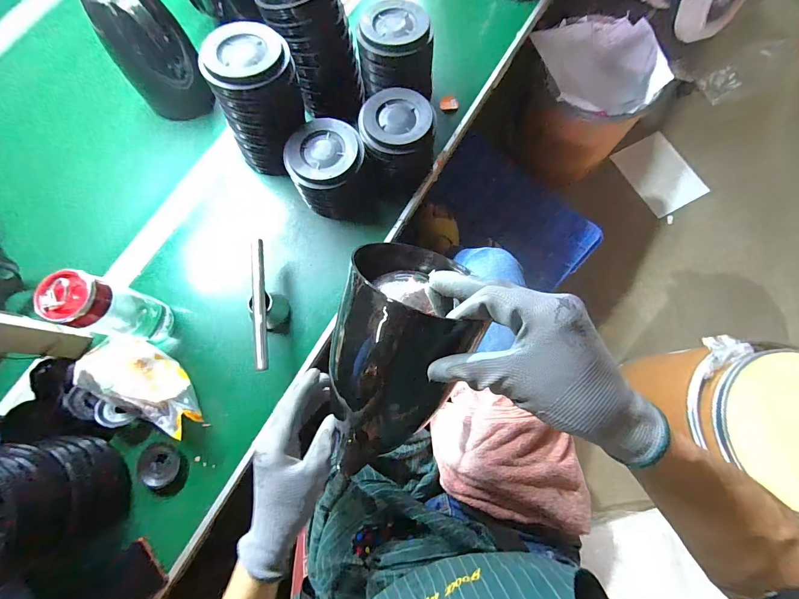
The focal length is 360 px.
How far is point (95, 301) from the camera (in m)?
0.47
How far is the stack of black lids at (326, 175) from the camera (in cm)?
60.7
